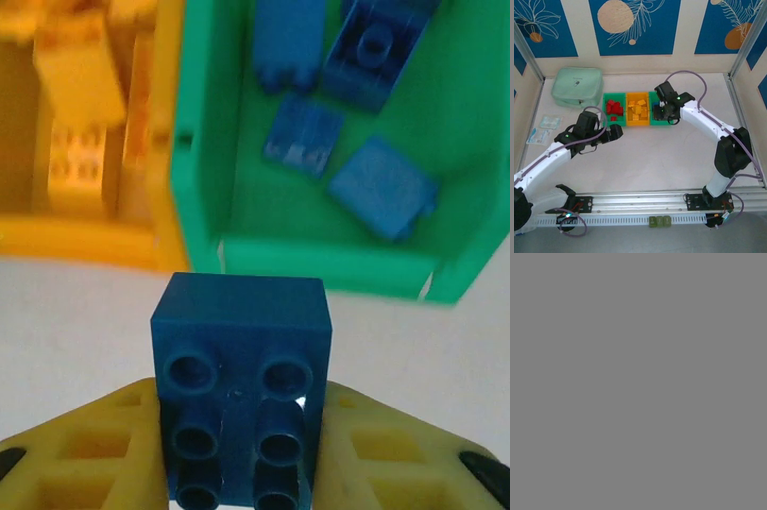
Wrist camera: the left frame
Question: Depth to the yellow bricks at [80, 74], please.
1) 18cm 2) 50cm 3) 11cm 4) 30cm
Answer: 1

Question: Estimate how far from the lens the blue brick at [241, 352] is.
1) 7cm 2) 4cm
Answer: 1

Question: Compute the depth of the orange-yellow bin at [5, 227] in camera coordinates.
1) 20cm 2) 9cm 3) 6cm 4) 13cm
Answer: 1

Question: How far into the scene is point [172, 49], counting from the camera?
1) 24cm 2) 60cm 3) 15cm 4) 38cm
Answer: 3

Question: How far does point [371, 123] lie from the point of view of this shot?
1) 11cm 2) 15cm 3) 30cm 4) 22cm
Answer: 4

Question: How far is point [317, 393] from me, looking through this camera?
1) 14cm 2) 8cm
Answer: 2

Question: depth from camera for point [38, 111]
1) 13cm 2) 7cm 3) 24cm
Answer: 3

